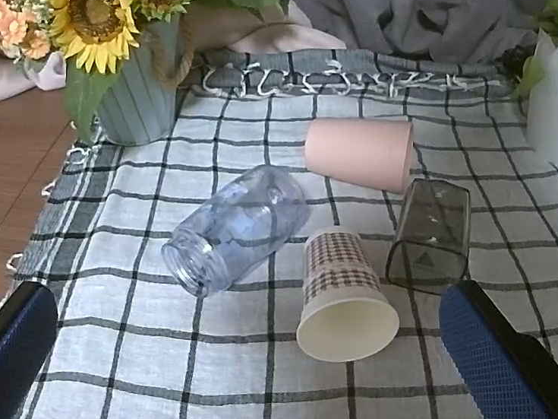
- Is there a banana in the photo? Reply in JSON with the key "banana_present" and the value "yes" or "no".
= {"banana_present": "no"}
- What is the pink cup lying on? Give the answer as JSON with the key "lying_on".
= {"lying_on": "a black and white checked cloth"}
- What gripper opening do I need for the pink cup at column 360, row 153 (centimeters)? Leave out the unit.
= 6.9
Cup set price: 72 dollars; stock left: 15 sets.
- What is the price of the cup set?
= The cup set costs 72 dollars.
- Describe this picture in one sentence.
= Several empty cups and a clear bottle or jar lie on their sides on a checked cloth, with flowers in a container behind them and gripper fingers at the edges.
